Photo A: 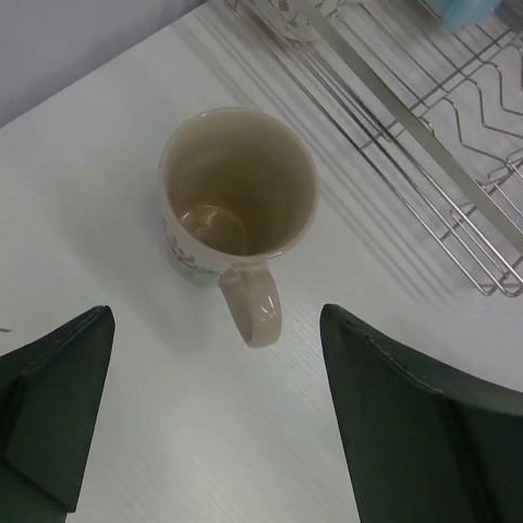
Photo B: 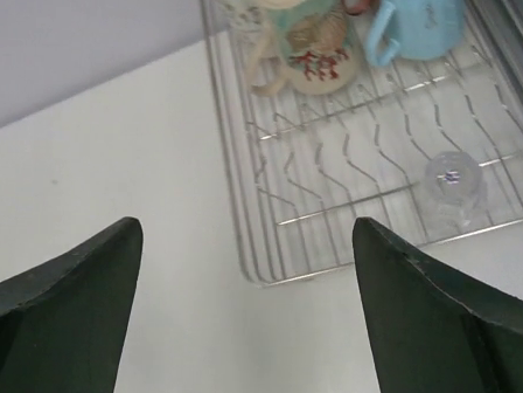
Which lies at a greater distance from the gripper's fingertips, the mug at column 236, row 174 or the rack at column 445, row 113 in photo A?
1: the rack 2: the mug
1: the rack
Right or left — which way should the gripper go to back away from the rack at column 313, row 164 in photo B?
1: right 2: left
2: left
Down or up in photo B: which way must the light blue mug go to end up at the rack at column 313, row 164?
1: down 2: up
1: down
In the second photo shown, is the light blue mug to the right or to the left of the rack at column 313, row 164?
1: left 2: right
2: right
